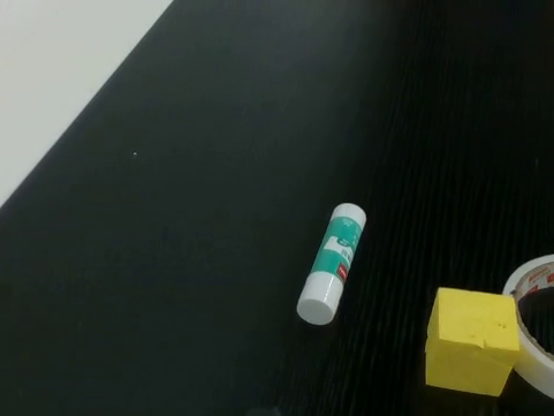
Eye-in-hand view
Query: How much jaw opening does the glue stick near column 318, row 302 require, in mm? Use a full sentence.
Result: The breadth of the glue stick near column 318, row 302 is about 19 millimetres.
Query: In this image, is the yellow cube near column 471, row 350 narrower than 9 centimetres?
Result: Yes
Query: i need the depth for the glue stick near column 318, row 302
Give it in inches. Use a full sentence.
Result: The estimated depth of the glue stick near column 318, row 302 from the camera is 14.2 inches.
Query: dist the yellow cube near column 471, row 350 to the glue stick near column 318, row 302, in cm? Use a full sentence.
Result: Taking depth into account, the yellow cube near column 471, row 350 and the glue stick near column 318, row 302 are 7.8 centimetres apart.
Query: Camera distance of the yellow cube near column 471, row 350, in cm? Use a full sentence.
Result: The range from the camera to the yellow cube near column 471, row 350 is 32.2 centimetres.
